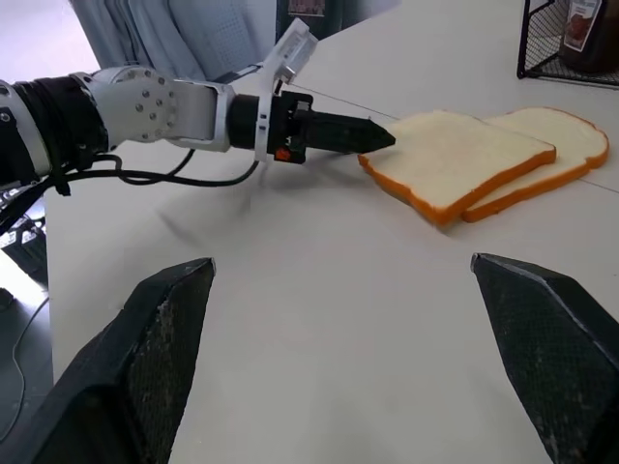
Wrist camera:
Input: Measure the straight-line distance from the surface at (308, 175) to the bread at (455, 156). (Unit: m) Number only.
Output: 0.138
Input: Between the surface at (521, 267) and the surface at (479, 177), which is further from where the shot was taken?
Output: surface at (479, 177)
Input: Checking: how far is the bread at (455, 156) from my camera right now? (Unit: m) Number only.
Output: 0.326
